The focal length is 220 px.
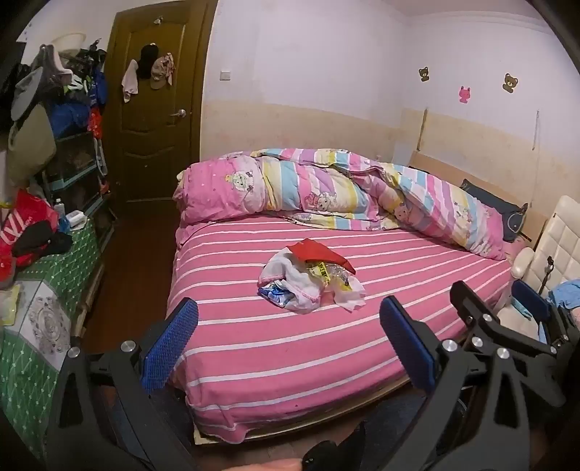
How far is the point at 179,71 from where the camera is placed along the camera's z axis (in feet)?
3.996

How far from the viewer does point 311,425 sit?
1.498ft

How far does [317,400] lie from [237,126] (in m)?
1.876

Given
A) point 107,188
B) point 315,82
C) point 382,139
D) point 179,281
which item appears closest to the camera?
point 179,281

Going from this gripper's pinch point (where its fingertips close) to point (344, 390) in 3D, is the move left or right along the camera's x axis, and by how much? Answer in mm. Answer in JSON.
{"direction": "right", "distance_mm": 126}

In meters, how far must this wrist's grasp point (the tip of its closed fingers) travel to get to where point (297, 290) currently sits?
0.391

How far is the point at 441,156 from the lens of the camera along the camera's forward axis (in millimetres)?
1673

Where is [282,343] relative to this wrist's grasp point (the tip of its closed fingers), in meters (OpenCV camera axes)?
(-0.012, 0.194, 0.303)

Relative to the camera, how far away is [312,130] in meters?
1.893

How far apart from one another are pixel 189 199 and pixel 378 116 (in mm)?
2152

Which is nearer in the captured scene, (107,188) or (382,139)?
(107,188)

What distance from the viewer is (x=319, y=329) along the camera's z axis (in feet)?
1.541

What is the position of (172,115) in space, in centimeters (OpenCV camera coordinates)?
(-90.9, -95.3, 139.4)

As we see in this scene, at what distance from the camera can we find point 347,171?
96.7 centimetres

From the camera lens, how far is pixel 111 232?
1.452 metres

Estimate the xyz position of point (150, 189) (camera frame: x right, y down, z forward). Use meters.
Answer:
(-1.191, -0.404, 1.634)

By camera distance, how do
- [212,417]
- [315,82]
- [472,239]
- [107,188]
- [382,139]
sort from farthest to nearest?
[382,139]
[315,82]
[107,188]
[472,239]
[212,417]

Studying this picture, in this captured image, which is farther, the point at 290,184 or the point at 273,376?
the point at 290,184

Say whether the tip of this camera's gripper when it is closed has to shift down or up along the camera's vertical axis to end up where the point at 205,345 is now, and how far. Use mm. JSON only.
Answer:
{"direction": "down", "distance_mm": 192}

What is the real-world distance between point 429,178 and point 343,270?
91.8 centimetres

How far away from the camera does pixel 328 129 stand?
1.931 meters

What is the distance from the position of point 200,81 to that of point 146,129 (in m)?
0.575

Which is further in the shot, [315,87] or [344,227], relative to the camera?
[315,87]

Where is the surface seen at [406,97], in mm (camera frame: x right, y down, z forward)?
(1338, -1572, 1900)

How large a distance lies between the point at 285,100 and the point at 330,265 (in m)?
1.688

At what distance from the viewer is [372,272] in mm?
679

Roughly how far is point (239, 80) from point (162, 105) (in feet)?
2.164
